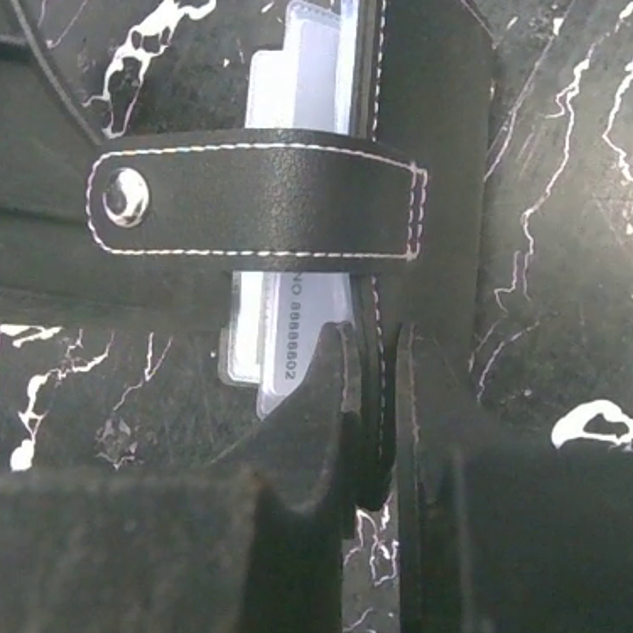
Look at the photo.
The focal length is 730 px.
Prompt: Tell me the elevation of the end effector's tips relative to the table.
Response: around 0.060 meters

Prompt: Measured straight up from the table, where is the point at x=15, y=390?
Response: around 0.000 meters

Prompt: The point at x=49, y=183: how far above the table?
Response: around 0.063 meters

